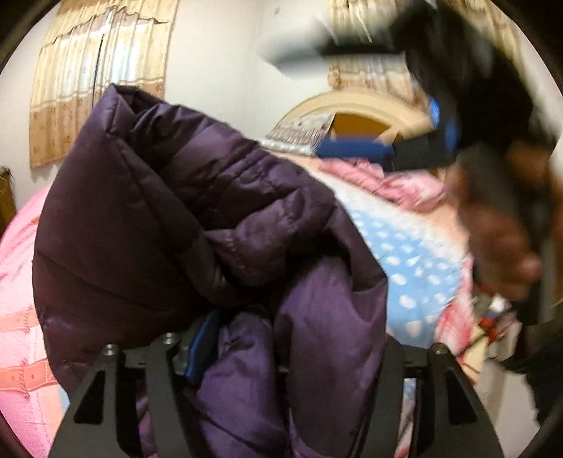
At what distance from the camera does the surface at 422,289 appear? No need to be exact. It's roughly 31 cm from the lens.
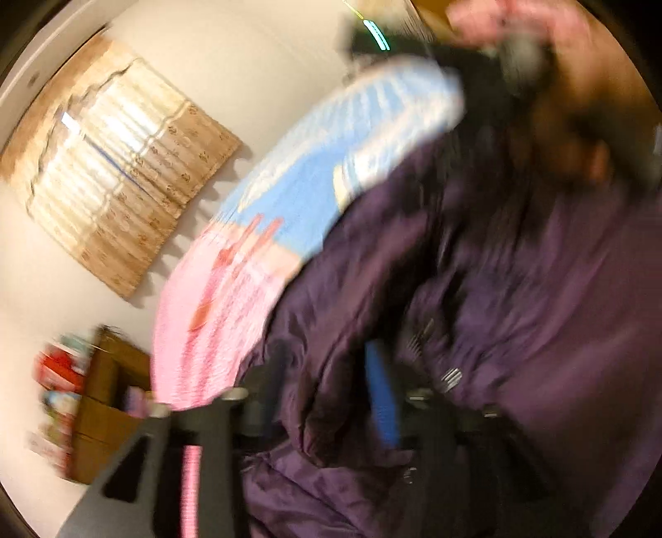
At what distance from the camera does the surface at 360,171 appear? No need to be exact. It's roughly 36 cm from the lens.
